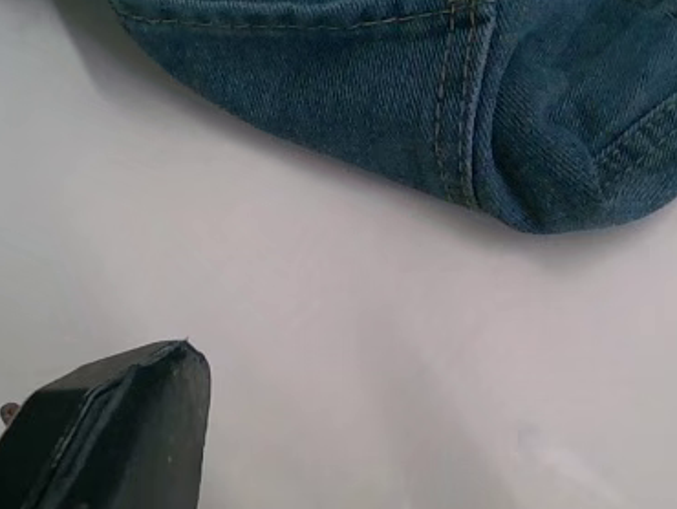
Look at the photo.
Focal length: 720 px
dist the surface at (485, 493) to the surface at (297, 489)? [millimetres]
Approx. 38 millimetres.
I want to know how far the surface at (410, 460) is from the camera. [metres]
Approx. 0.144 metres.
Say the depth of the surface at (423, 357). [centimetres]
Approx. 15.7 centimetres.
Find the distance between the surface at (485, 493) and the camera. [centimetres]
Approx. 13.9 centimetres.
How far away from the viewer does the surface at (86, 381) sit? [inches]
Approx. 3.1 inches.
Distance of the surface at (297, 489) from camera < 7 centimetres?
No.
